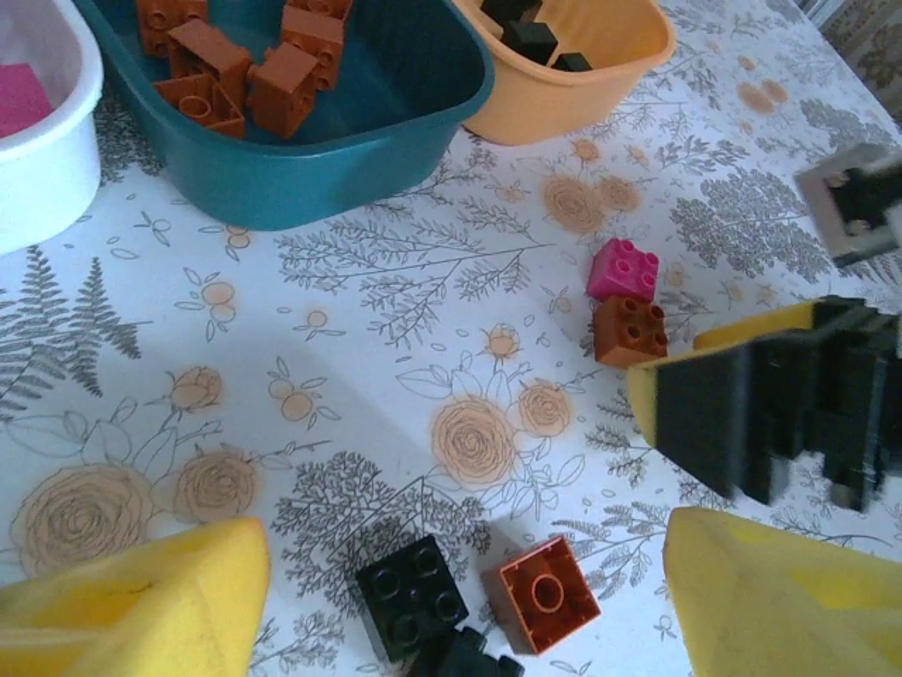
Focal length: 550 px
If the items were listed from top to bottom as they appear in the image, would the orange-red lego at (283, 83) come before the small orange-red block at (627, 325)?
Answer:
Yes
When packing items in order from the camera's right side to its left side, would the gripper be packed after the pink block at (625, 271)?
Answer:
Yes
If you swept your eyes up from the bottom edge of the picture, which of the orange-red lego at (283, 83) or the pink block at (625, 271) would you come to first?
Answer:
The pink block
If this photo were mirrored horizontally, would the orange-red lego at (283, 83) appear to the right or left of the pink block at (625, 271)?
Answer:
Right
